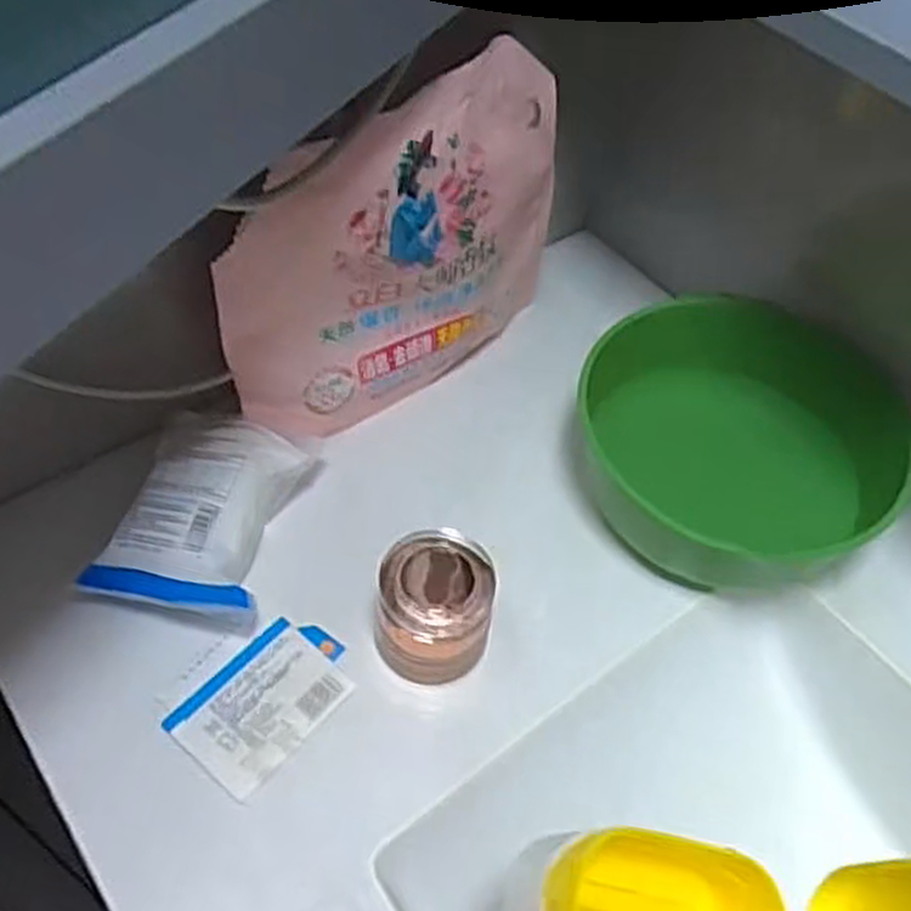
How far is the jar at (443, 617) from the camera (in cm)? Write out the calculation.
Endpoints: (435, 529), (435, 685)
Real size ≈ 8.5 cm
Size in the image = 685 - 529 = 156 px
Focal length ≈ 920 px
Depth = focal length * real size / size in the image = 920 * 8.5 / 156 = 50.1 cm
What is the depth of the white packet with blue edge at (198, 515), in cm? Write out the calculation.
Endpoints: (244, 418), (161, 606)
Real size ≈ 11.8 cm
Size in the image = sqrt((244 - 161)^2 + (606 - 418)^2) = 206 px
Depth = focal length * real size / size in the image = 920 * 11.8 / 206 = 52.7 cm
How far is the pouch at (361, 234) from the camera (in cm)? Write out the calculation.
Endpoints: (223, 357), (555, 102)
Real size ≈ 25.6 cm
Size in the image = sqrt((555 - 223)^2 + (357 - 102)^2) = 419 px
Depth = focal length * real size / size in the image = 920 * 25.6 / 419 = 56.2 cm
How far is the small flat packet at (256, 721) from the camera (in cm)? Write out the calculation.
Endpoints: (329, 635), (199, 765)
Real size ≈ 9.9 cm
Size in the image = sqrt((329 - 199)^2 + (765 - 635)^2) = 184 px
Depth = focal length * real size / size in the image = 920 * 9.9 / 184 = 49.5 cm
